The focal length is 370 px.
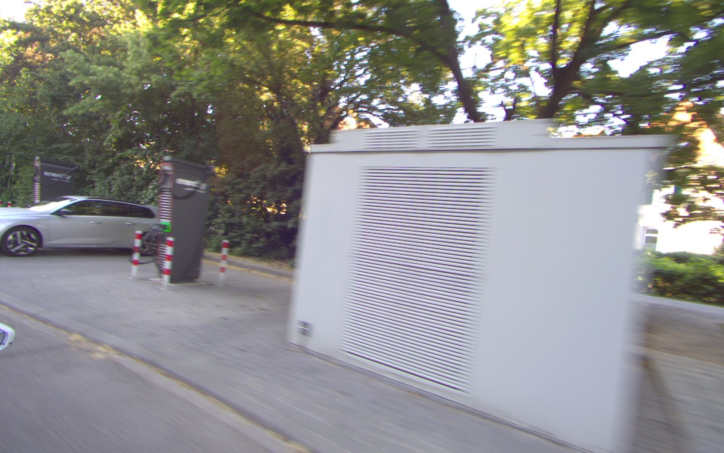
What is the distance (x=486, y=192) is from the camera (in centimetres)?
333

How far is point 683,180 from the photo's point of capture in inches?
394

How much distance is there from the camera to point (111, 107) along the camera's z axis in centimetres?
1194

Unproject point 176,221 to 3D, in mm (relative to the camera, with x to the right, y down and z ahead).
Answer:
(-3606, -272, 7158)

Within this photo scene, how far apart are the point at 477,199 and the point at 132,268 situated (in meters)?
8.41

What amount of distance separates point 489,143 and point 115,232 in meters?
10.1

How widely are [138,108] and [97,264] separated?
5.82m

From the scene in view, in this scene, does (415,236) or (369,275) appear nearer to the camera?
(415,236)

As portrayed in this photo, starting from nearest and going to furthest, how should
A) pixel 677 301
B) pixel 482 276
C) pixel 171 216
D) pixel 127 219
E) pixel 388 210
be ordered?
pixel 482 276 < pixel 388 210 < pixel 171 216 < pixel 127 219 < pixel 677 301

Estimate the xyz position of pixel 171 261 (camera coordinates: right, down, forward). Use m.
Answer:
(-3.45, 0.42, 6.67)

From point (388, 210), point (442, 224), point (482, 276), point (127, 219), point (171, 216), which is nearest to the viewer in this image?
point (482, 276)

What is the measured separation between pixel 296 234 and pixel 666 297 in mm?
15006

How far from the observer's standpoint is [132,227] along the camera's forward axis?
10188 millimetres

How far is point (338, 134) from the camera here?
421cm

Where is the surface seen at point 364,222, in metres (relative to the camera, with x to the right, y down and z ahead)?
(0.01, -0.15, 3.99)

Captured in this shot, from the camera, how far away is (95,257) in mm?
9570

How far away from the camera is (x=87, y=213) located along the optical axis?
1019cm

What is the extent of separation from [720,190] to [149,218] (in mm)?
16178

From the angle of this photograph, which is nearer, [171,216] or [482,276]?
[482,276]

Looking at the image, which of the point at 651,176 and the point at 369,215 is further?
the point at 369,215

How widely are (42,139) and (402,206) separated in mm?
22412

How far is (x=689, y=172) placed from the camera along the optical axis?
1086 cm

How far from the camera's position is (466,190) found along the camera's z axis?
3408 millimetres
